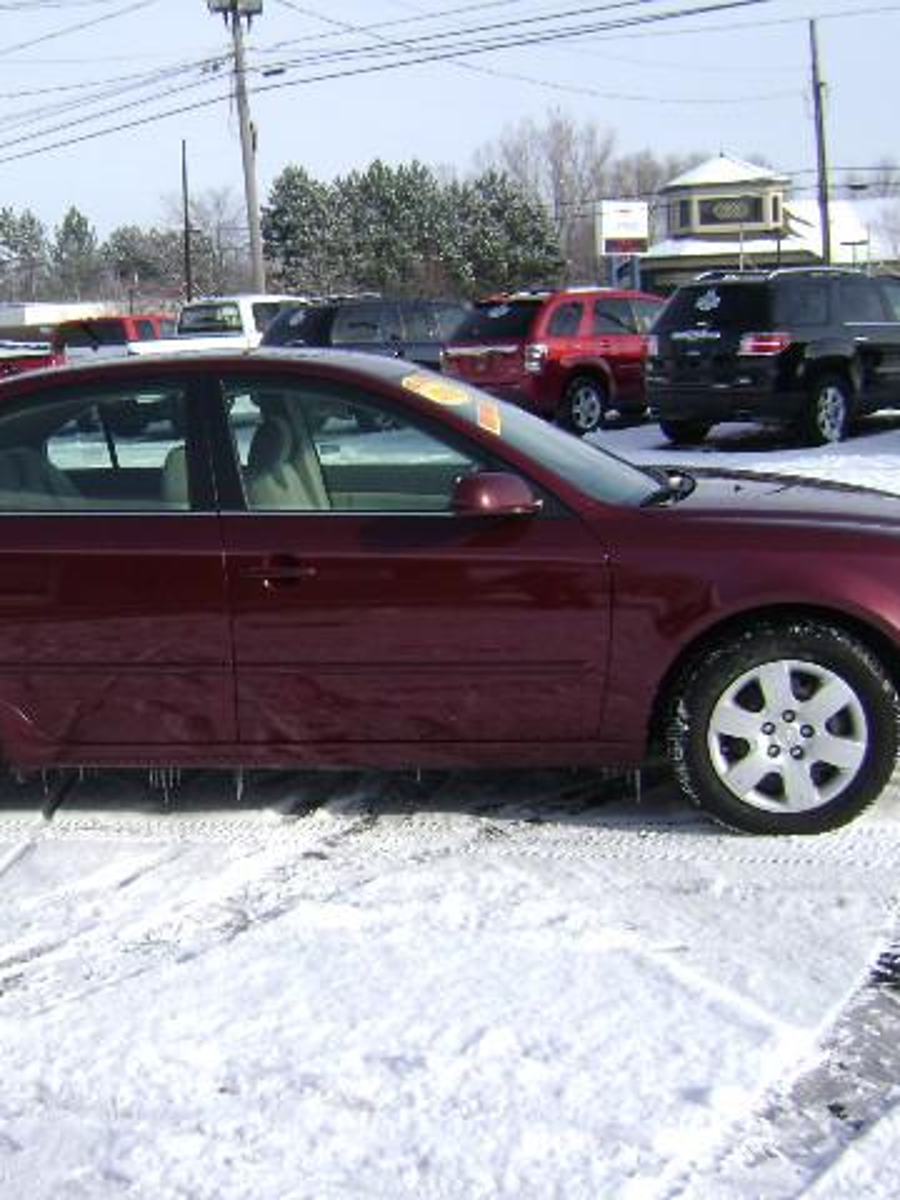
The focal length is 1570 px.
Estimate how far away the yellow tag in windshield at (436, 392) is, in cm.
512.9
